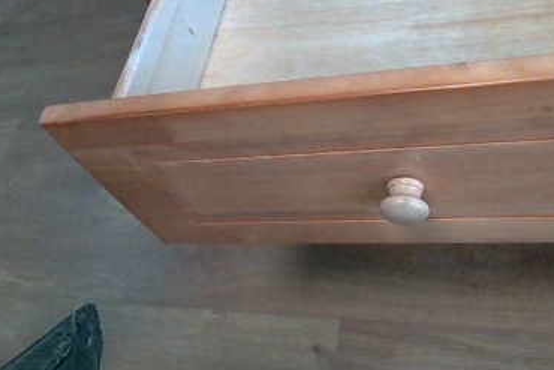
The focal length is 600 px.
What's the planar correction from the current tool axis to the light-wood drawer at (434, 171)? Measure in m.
You'd move 0.065 meters right and 0.072 meters down.
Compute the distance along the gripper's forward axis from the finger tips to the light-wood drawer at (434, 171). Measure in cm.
Roughly 18.4 centimeters ahead of the tips.
